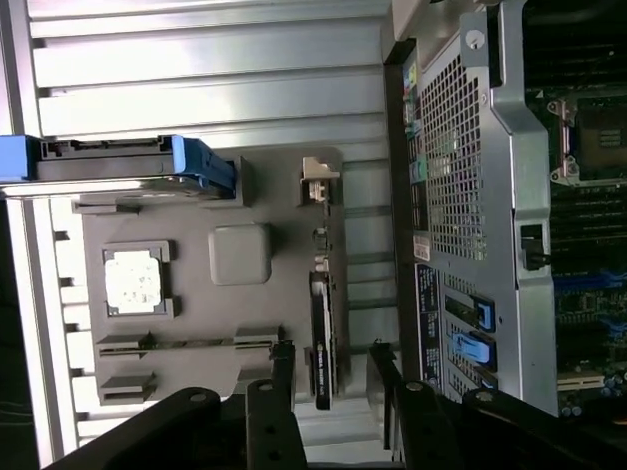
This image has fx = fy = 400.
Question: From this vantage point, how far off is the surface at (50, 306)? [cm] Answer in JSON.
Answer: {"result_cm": 33.5}

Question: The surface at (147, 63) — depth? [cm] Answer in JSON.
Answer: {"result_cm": 32.8}

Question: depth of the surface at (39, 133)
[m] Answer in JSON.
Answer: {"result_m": 0.329}

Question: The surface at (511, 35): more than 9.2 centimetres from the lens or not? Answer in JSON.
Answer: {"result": true}

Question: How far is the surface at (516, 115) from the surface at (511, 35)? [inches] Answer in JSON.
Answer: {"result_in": 1.5}

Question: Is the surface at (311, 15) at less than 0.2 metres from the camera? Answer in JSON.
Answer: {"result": false}

